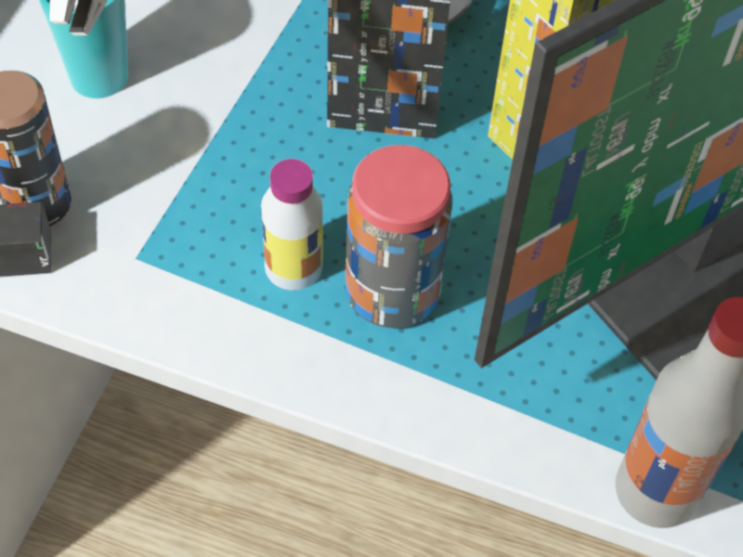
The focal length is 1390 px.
Input: The point at (453, 44) or the jar seen at (397, 235): which one is nearer the camera?
Output: the jar seen at (397, 235)
Input: The point at (445, 115) or the bottle seen at (293, 226): which one is nearer the camera?
Output: the bottle seen at (293, 226)
Input: The point at (304, 291) or the point at (652, 438): which one is nearer the camera?
Output: the point at (652, 438)
Input: the can seen at (30, 148) further than 29 inches from cam
Return a boolean.
Output: true
Input: Let me know the depth of the point at (516, 99). (in inches) Round it.
Output: 42 inches
